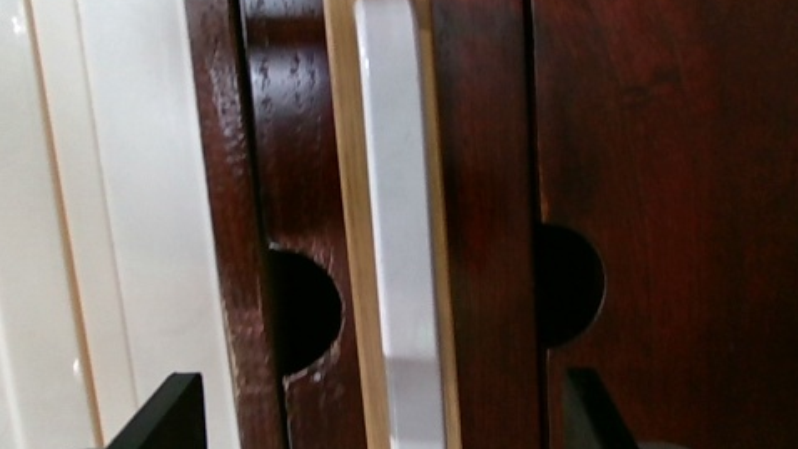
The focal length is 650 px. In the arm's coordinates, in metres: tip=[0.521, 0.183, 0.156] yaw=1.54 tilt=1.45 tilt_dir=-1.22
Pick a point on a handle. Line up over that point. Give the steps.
Handle: pixel (403, 286)
Spot straight below the gripper: (399, 349)
Offset right in the image ≈ -0.005 m
Offset up in the image ≈ 0.016 m
Image right, in the arm's axes = (cos(yaw), sin(yaw)) = (cos(1.54), sin(1.54)) = (0.031, 1.000)
Image up, in the arm's axes = (-sin(yaw), cos(yaw)) = (-1.000, 0.031)
Move = offset right * image right + offset up * image up = -0.005 * (0.031, 1.000) + 0.016 * (-1.000, 0.031) = (-0.016, -0.005) m
New position = tip + move = (0.521, 0.183) + (-0.016, -0.005) = (0.505, 0.178) m
Length of the move = sqrt((-0.016)^2 + (-0.005)^2) = 0.017 m
Already lined up (within 0.02 m)? 0.017 < 0.02, so yes
